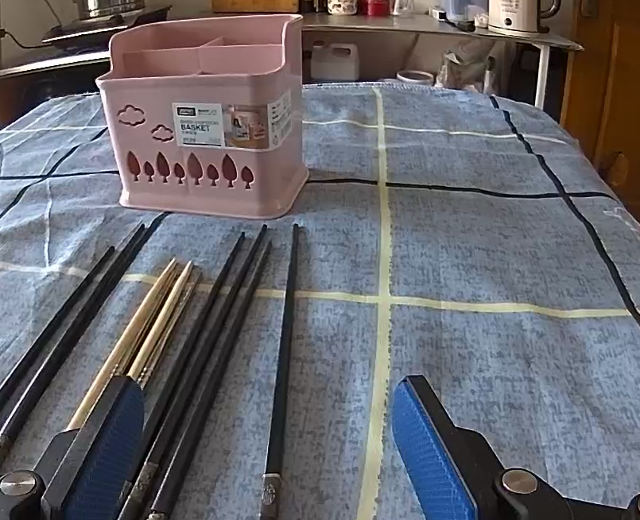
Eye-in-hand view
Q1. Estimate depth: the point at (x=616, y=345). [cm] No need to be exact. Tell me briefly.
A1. About 24 centimeters.

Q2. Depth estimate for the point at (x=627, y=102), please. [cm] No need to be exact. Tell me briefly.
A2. The depth is 127 centimeters.

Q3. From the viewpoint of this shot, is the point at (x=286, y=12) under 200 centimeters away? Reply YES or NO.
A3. YES

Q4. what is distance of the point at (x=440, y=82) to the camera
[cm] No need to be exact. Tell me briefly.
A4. Estimated at 151 centimeters.

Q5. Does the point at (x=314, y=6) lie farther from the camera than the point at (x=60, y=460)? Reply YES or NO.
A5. YES

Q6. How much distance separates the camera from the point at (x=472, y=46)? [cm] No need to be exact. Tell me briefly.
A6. Looks like 139 centimeters.

